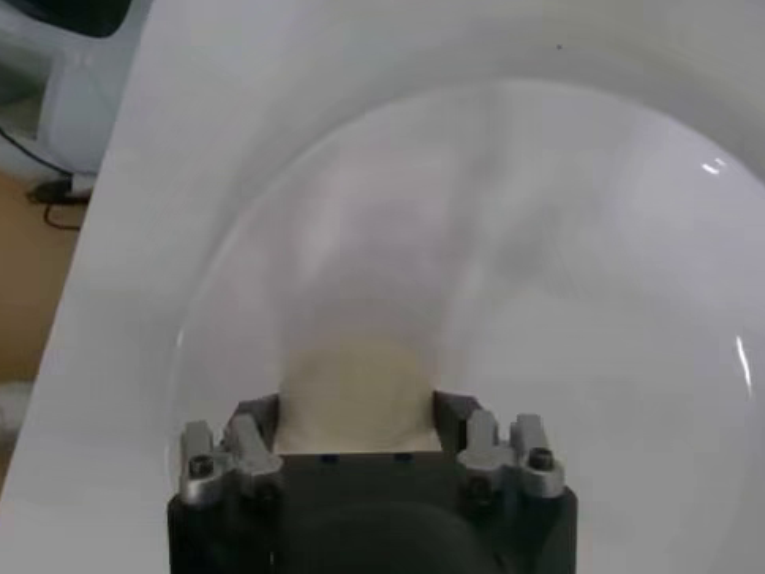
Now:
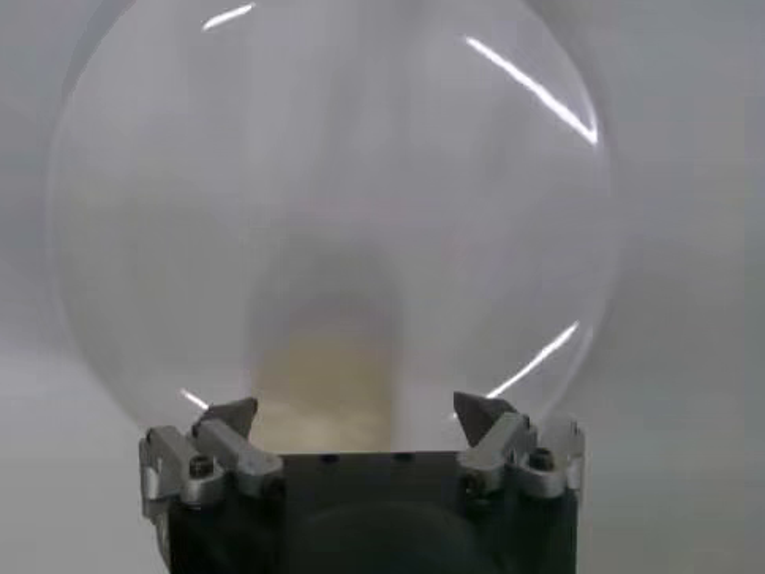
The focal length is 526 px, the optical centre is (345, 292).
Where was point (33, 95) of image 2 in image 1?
[187, 193]
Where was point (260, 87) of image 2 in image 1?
[448, 246]
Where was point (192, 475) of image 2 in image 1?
on the gripper
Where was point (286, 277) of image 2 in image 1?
hidden
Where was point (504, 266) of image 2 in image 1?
[683, 517]
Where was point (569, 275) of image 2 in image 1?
[760, 548]
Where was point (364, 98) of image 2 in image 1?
[565, 284]
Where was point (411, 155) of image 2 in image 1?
[604, 362]
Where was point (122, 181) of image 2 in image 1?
[267, 322]
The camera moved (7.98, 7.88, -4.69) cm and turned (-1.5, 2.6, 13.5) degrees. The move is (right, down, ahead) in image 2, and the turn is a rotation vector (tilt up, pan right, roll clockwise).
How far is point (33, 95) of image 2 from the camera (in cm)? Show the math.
In image 1: (187, 193)
Lens distortion: small
Corrected for the turn = (187, 193) rotated by (1.5, -2.6, -13.5) degrees = (139, 220)
Disparity in y = 220 - 95 = 125 px
Pixels from centre = 220 - 292 = -72 px
Depth = (focal length · move down - pixels from centre · move ahead) / disparity = (526 · 7.88 - (-72) · (-4.69)) / 125 = (4144.88 - 337.68) / 125 = 3807.2 / 125 = 30.5 cm
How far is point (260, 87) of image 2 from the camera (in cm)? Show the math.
In image 1: (448, 246)
Lens distortion: small
Corrected for the turn = (448, 246) rotated by (1.5, -2.6, -13.5) degrees = (409, 213)
Disparity in x = 409 - 260 = 149 px
Pixels from centre = 409 - 345 = 64 px
Depth = (focal length · move right - pixels from centre · move ahead) / disparity = (526 · 7.98 - 64 · (-4.69)) / 149 = (4197.48 - (-300.16)) / 149 = 4497.64 / 149 = 30.2 cm
